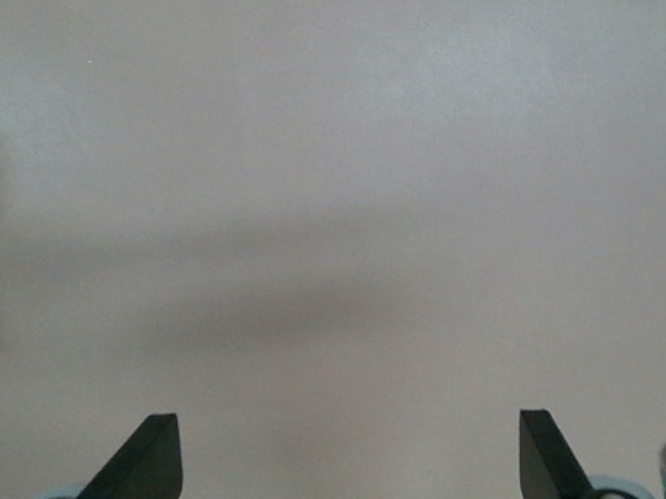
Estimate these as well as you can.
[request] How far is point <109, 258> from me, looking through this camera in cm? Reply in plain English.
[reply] In camera coordinates, point <109, 258> has a depth of 66.1 cm.
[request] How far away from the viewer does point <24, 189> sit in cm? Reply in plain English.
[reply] The image puts point <24, 189> at a depth of 65.6 cm.
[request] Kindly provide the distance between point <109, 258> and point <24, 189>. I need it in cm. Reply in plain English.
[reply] The vector from point <109, 258> to point <24, 189> has a length of 11.7 cm.
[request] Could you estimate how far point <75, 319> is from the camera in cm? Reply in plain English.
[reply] The distance between the camera and point <75, 319> comes out to 68.0 cm.
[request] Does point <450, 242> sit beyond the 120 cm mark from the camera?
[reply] no
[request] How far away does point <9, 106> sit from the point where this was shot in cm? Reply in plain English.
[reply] Point <9, 106> is at a depth of 63.9 cm.
